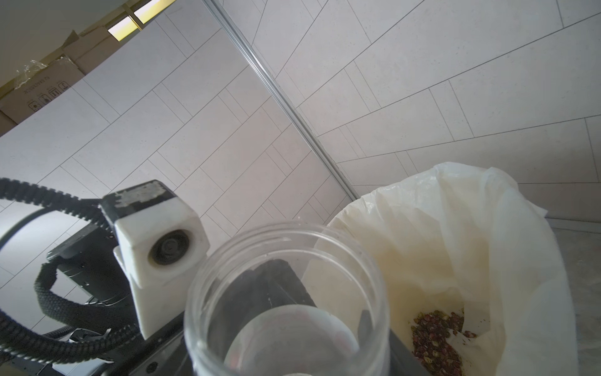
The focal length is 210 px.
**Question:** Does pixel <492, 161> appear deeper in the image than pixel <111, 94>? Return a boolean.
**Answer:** False

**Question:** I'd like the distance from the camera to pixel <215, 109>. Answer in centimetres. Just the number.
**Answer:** 73.2

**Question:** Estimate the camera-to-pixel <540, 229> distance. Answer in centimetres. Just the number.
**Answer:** 17.5

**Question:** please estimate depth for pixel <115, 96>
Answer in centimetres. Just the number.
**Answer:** 64.3

